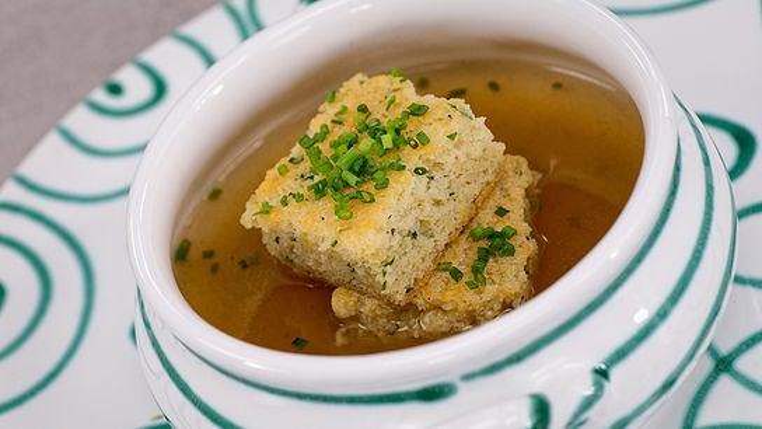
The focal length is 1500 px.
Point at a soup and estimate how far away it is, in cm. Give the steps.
Location: (514, 111)
Opposite edges: (182, 292), (636, 111)
Size in the image = sqrt((636 - 182)**2 + (292 - 111)**2) = 489 px
Real size ~ 9.8 cm
Depth = focal length * real size / size in the image = 1500 * 9.8 / 489 = 30.1 cm
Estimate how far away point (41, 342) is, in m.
0.31
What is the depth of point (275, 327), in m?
0.29
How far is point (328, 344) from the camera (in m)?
0.28
